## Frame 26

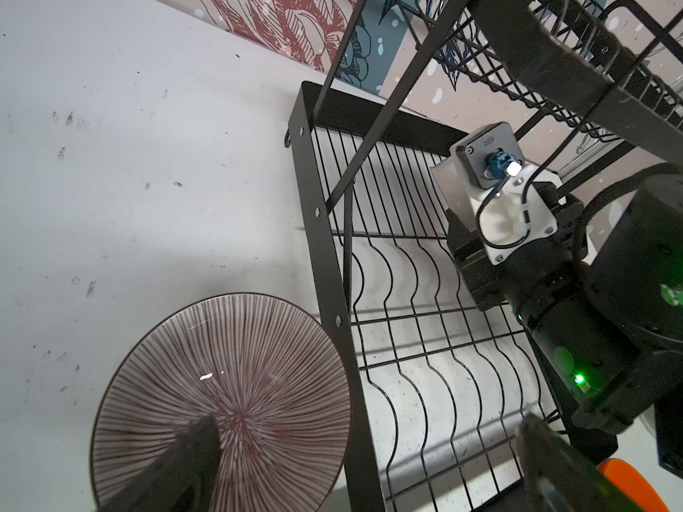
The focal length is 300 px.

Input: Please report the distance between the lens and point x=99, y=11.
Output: The camera is separated from point x=99, y=11 by 0.358m.
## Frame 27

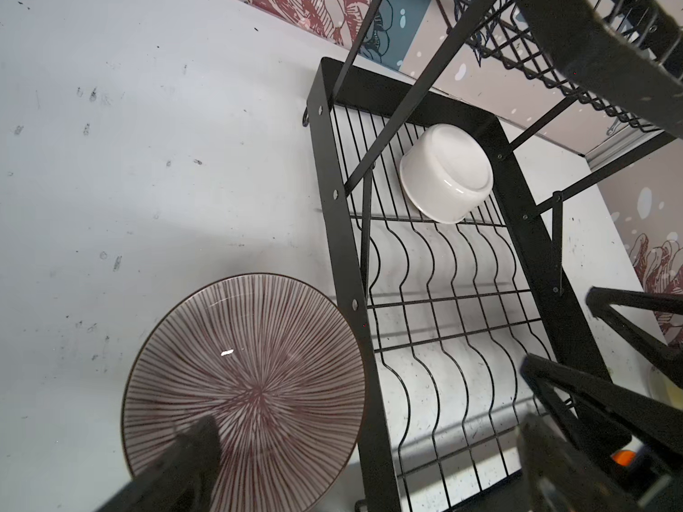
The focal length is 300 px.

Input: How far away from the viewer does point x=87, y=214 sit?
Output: Point x=87, y=214 appears at a camera distance of 0.250m.
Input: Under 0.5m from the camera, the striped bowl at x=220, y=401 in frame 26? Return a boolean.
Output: True
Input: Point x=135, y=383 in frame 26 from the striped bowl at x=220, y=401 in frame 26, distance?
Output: The actual distance between point x=135, y=383 in frame 26 and the striped bowl at x=220, y=401 in frame 26 is close to 0.052m.
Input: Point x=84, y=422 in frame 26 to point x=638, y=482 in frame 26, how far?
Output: Point x=84, y=422 in frame 26 and point x=638, y=482 in frame 26 sit about 0.464m from each other.
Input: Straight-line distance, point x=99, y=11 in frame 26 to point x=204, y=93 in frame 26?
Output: distance from point x=99, y=11 in frame 26 to point x=204, y=93 in frame 26 is roughly 0.135m
